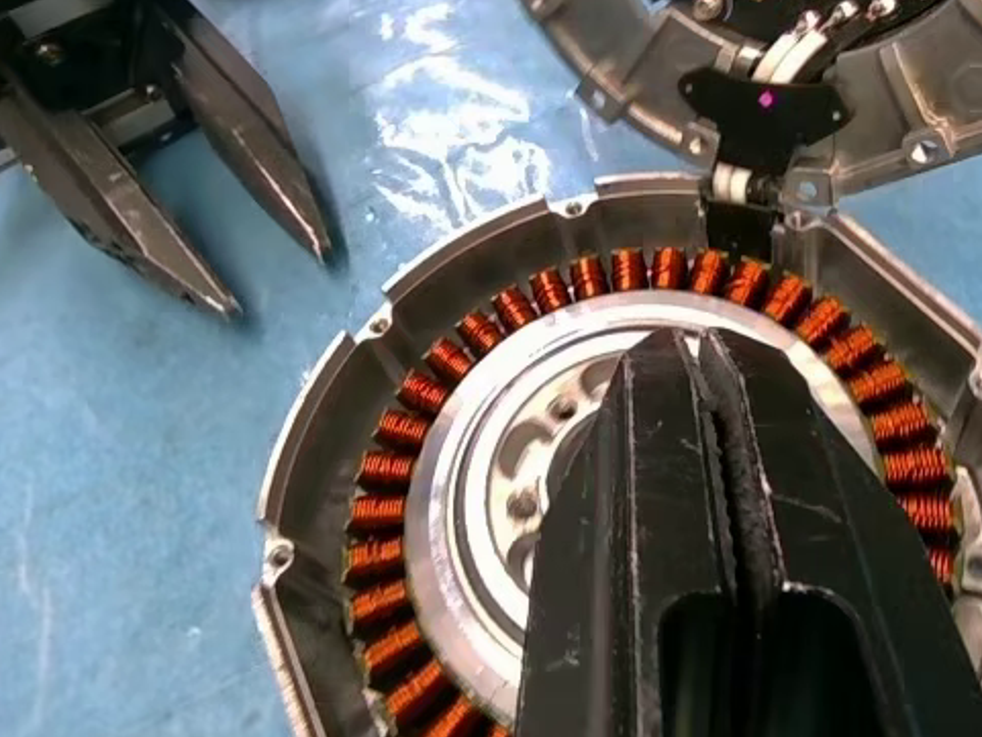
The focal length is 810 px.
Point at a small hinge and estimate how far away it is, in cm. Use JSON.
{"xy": [758, 166], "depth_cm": 11.4}
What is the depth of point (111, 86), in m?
0.17
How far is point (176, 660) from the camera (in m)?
0.12
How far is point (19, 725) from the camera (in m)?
0.12
